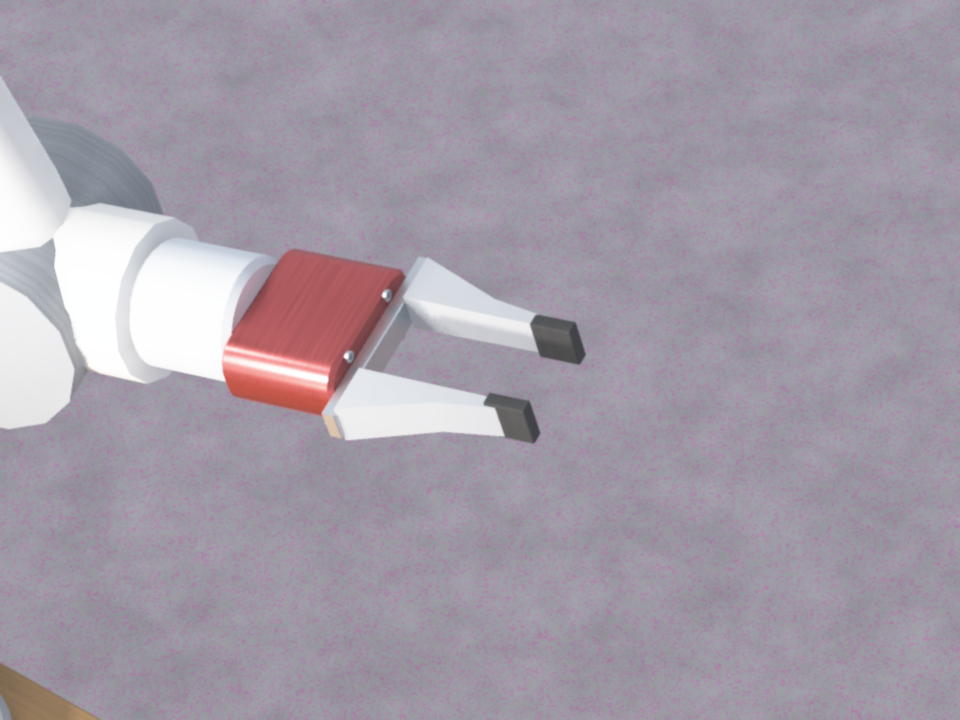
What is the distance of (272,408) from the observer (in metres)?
3.45

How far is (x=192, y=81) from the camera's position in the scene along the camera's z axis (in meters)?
3.78

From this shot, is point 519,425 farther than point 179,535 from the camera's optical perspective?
No

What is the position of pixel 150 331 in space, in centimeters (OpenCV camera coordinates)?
(-13.4, -1.2, 165.3)

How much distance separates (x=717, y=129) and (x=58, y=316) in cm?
209.5

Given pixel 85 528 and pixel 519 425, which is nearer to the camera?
pixel 519 425

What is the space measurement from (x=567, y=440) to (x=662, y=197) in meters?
0.32

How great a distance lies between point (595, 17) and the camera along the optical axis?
12.566ft

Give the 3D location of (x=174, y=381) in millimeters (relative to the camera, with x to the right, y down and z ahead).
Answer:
(-262, 18, 3482)

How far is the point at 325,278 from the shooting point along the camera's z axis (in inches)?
64.68

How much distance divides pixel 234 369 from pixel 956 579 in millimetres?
1735

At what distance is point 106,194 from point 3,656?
1.60 m

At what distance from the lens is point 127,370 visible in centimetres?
166.6

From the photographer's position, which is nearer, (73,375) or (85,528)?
(73,375)

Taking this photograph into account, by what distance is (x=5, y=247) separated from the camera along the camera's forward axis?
5.431 feet

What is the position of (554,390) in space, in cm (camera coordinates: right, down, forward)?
(6.3, 2.6, 346.1)

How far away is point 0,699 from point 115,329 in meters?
0.33

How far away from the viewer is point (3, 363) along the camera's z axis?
167.9 cm

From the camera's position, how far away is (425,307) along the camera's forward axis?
5.357ft

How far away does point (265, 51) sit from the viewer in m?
3.81

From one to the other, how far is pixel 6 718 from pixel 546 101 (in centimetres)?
189.1
